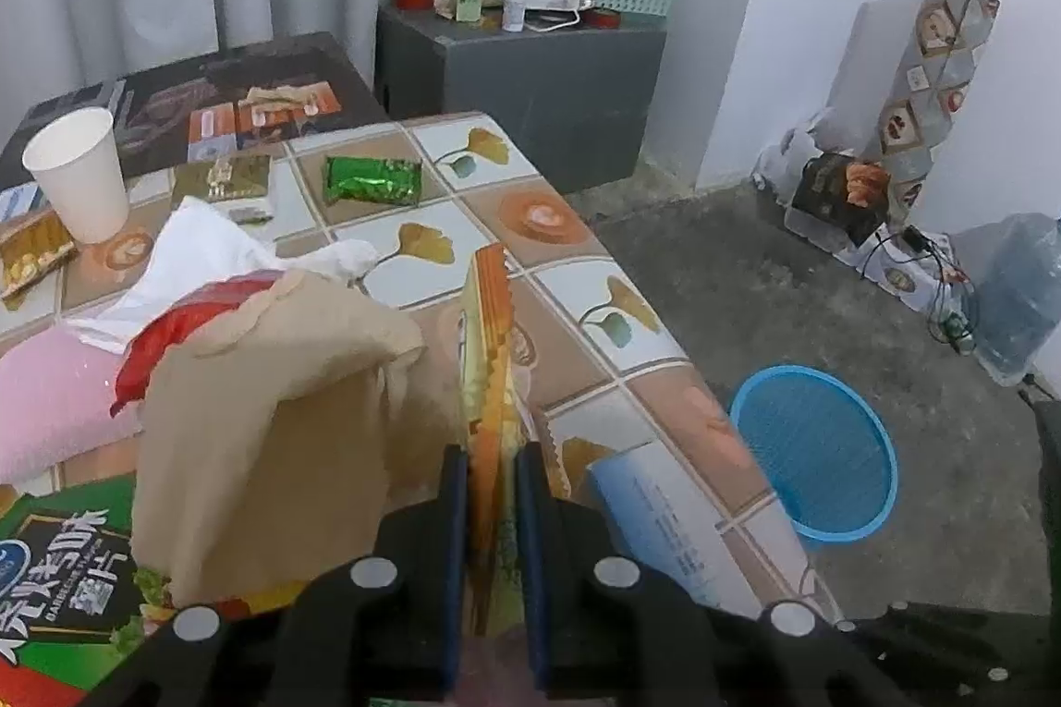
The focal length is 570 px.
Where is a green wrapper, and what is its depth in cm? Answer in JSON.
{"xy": [371, 179], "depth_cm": 39.3}
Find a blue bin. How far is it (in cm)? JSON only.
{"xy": [815, 463], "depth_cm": 68.3}
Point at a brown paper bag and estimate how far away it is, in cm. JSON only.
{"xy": [270, 419], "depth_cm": 14.6}
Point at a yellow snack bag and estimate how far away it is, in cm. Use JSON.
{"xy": [490, 345], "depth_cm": 13.5}
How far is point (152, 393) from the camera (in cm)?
16.3
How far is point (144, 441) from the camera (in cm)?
15.7
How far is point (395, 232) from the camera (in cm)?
37.6
